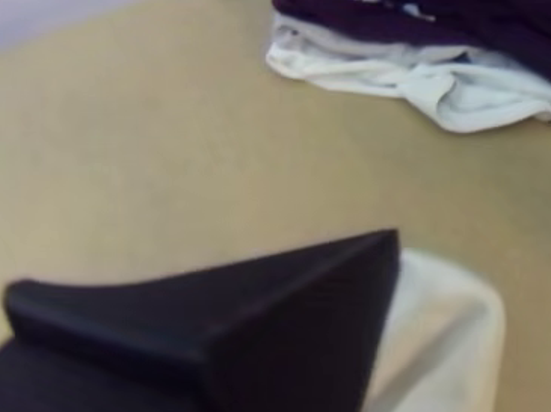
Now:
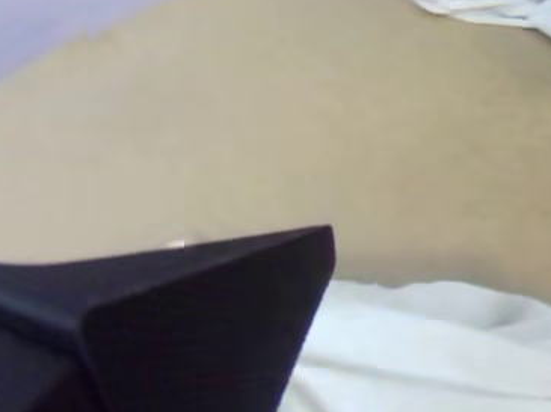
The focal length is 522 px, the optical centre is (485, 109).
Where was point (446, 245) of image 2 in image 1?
hidden
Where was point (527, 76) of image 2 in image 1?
[385, 155]
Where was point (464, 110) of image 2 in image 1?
[301, 195]
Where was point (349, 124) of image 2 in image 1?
[170, 203]
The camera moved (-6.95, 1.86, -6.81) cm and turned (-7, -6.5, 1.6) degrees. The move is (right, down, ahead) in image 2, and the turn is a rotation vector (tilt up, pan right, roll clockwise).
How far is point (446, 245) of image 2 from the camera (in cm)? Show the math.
In image 1: hidden, so can't triangulate
Estimated depth ≈ 34.8 cm
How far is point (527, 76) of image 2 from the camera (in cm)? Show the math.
In image 1: (385, 155)
Lens distortion: small
Corrected for the turn = (385, 155) rotated by (7, 6.5, -1.6) degrees = (446, 93)
Shift in x = 446 - 527 = -81 px
Pixels from centre = 446 - 485 = -39 px
Depth = (focal length × move right - pixels from centre × move ahead) / shift = (522 × (-6.95) - (-39) × (-6.81)) / (-81) = (-3627.9 - 265.59) / (-81) = -3893.49 / (-81) = 48.1 cm
